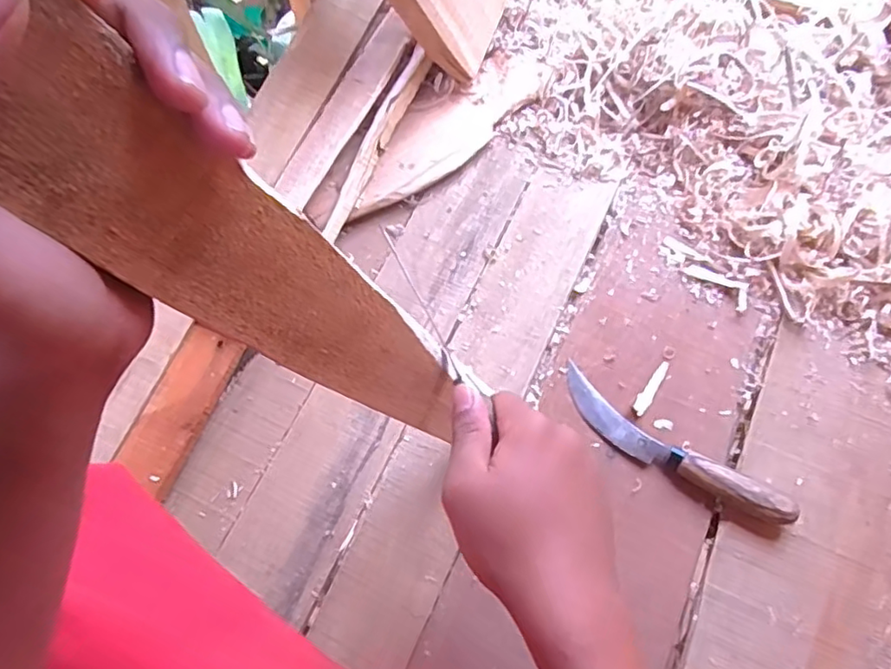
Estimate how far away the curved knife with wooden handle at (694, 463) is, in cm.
51.0
